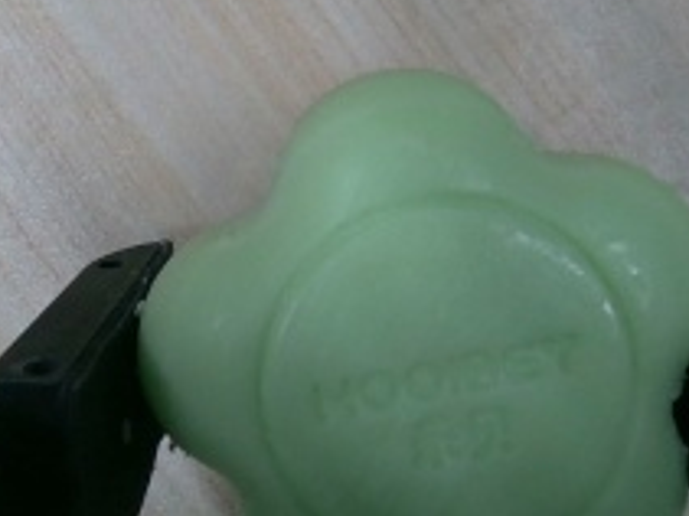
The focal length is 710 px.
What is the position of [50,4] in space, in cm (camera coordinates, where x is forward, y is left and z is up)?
(10.2, 4.3, 3.7)

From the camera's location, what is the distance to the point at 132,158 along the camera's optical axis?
10.5 cm

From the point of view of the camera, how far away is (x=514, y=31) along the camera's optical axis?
0.10 meters

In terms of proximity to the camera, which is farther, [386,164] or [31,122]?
[31,122]

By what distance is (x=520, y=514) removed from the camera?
6.4 cm

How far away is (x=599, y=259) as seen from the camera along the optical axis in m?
0.07

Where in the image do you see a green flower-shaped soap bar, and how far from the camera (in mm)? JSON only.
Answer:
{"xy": [429, 360], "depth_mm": 62}

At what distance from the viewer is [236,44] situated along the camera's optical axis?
103mm

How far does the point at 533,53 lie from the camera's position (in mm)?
105

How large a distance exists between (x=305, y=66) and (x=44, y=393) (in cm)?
6.1

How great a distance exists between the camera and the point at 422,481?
0.207 feet

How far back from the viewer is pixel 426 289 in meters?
0.06

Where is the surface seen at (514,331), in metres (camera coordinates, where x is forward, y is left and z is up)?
(0.062, -0.015, -0.006)

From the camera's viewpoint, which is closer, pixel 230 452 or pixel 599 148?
pixel 230 452

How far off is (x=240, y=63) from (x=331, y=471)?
0.06 meters
